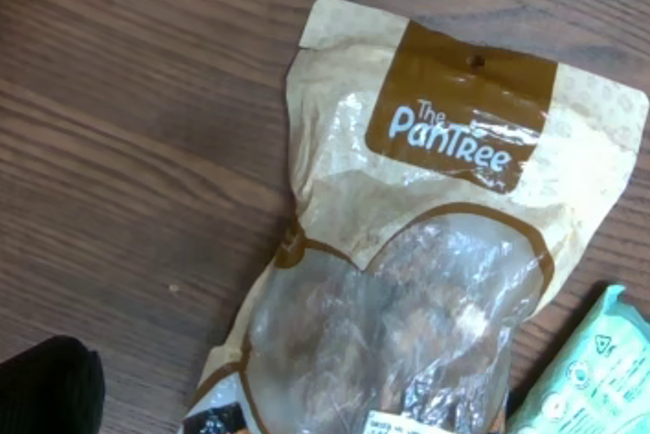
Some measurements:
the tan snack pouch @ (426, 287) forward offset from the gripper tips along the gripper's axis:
13 centimetres
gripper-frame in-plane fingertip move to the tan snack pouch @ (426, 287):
2 centimetres right and 8 centimetres down
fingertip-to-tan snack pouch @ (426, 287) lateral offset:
2 centimetres right
